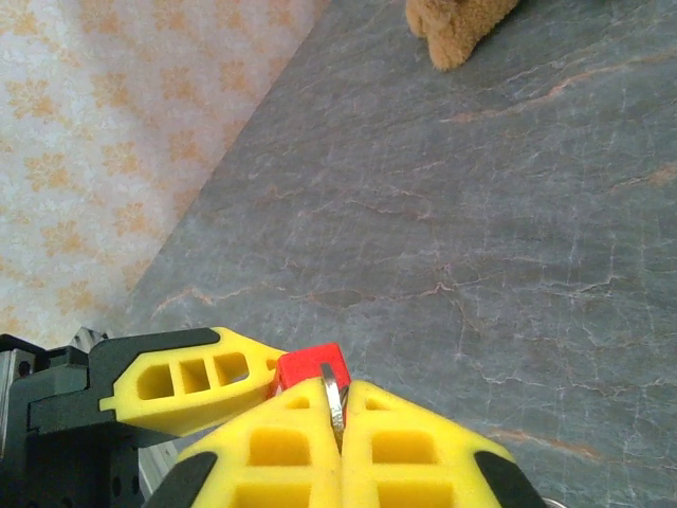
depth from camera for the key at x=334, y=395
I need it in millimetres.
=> 84 mm
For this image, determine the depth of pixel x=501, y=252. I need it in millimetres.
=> 283 mm
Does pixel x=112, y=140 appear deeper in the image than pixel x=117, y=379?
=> Yes
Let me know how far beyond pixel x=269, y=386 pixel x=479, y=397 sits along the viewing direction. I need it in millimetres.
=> 107 mm
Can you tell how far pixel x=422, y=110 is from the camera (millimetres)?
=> 403 mm
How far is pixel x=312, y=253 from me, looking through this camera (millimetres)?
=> 399 mm
